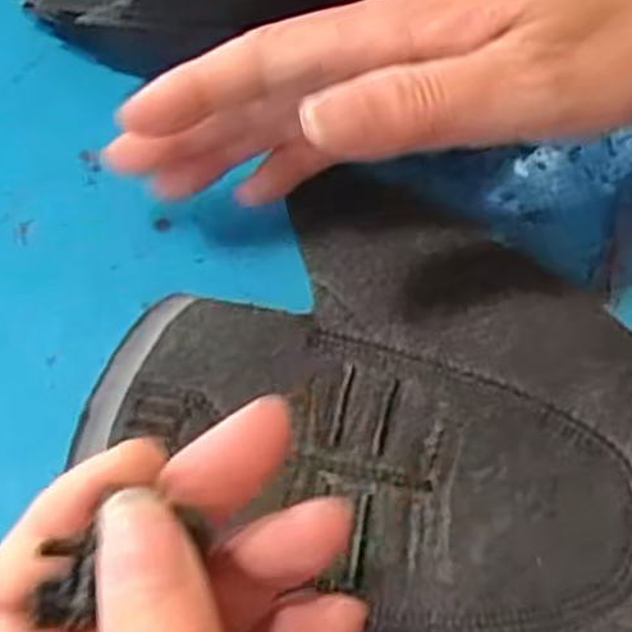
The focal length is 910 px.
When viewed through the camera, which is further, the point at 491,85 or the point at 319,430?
the point at 319,430

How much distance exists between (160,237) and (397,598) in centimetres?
13.2

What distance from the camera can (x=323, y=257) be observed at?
28.9 centimetres

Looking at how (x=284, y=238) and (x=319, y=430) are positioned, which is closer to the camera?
(x=319, y=430)

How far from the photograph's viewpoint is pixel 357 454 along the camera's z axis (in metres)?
0.25

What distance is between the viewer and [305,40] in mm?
233

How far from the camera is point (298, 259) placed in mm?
289

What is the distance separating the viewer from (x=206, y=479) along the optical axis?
6.99 inches

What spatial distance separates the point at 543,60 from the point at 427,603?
134 millimetres

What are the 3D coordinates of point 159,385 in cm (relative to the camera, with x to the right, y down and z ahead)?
(-4.5, 2.0, 26.1)

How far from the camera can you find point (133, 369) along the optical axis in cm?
26.4

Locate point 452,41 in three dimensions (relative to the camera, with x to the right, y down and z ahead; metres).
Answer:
(0.034, -0.069, 0.228)

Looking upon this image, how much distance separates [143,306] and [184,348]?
0.02 m

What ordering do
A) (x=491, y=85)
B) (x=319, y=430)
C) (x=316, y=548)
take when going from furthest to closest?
1. (x=319, y=430)
2. (x=491, y=85)
3. (x=316, y=548)

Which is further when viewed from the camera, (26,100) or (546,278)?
(26,100)

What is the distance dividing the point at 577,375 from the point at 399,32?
4.28 inches

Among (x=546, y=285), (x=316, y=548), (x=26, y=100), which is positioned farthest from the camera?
(x=26, y=100)

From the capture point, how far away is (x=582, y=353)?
0.891 ft

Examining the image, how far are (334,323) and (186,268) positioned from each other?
0.05 meters

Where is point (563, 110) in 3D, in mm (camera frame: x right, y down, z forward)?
(59, -50, 225)

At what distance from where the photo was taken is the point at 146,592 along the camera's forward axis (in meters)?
0.15

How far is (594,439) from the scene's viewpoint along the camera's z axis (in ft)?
0.85

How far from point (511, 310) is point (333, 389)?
5.9 centimetres
